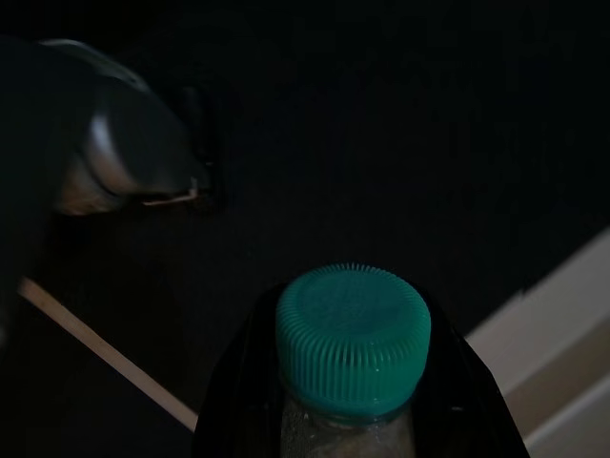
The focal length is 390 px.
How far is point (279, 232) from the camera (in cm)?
60.9
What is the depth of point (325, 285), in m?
0.077
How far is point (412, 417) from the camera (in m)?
0.073
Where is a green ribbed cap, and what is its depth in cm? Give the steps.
Pixel: (355, 323)
Opposite edges: (276, 340), (429, 340)
Size in pixels = 429 - 276 = 153 px
Real size ≈ 2.8 cm
Distance = focal length · real size / size in pixels = 390 · 2.8 / 153 = 7.1 cm
